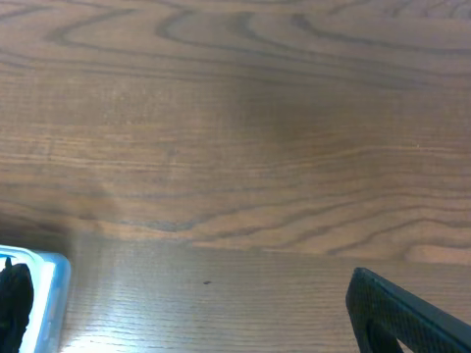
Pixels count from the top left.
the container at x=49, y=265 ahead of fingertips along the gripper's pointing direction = 16.9cm
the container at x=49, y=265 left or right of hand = Left
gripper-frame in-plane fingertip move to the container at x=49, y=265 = Left by 13.6cm; down by 13.5cm
